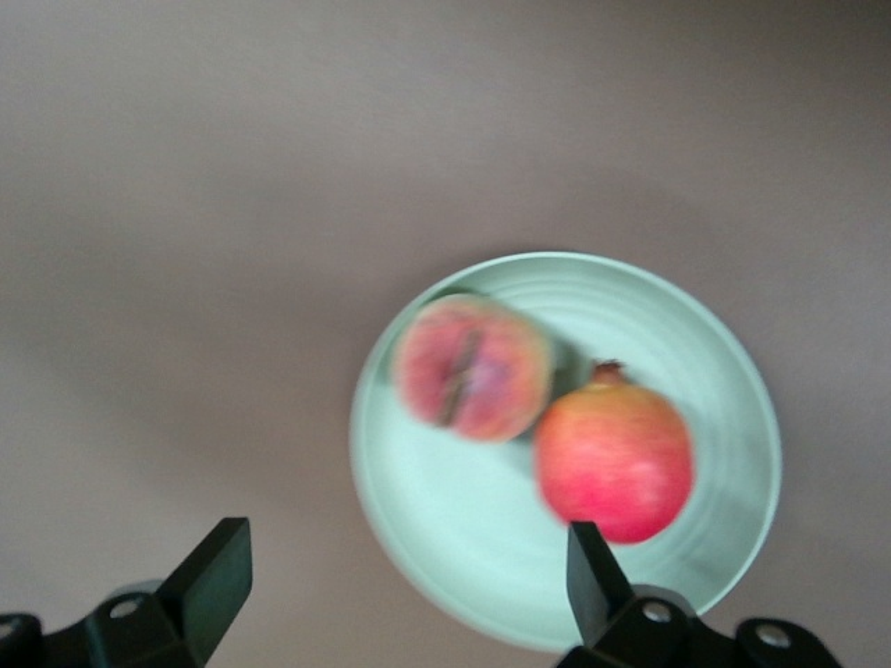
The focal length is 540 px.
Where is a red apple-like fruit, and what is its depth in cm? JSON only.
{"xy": [471, 361], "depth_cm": 24.3}
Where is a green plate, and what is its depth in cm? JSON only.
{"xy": [460, 518], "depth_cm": 32.8}
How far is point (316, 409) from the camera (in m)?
0.356
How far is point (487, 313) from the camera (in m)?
0.254
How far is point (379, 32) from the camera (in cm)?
30.6
